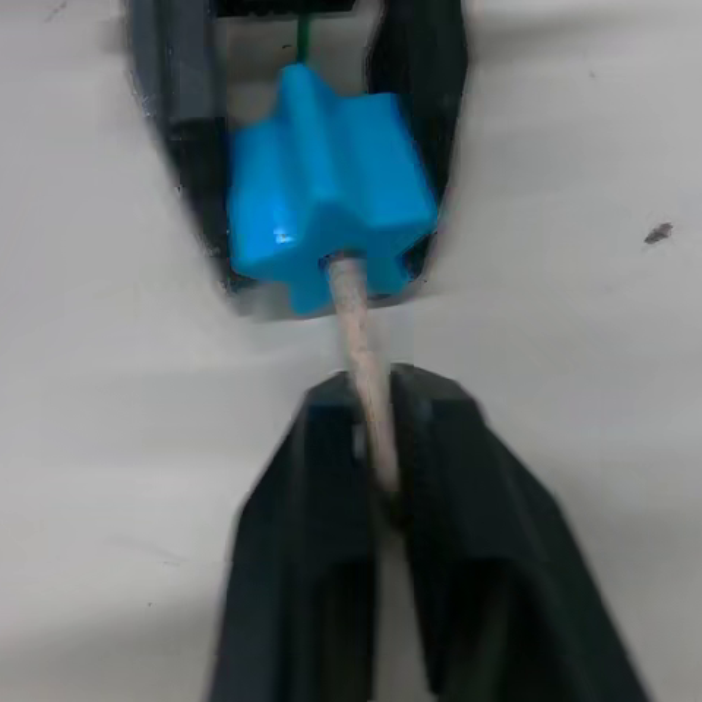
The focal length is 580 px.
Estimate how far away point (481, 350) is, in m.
0.105
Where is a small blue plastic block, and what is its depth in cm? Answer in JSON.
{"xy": [328, 174], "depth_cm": 8.5}
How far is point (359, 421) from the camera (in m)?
0.086
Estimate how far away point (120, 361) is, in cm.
10.5
